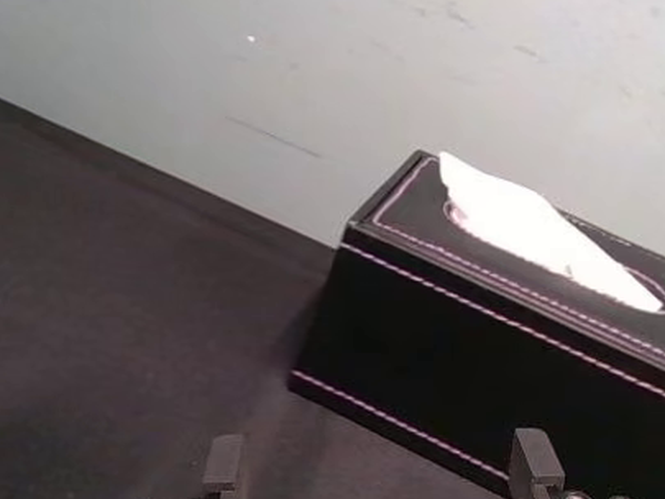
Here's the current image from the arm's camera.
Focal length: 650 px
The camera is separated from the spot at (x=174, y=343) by 31.4 cm.
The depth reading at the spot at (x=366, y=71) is 64.8 cm.
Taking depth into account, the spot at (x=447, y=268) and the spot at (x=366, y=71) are 43.0 cm apart.
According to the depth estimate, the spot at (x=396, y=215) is 28.5 cm from the camera.
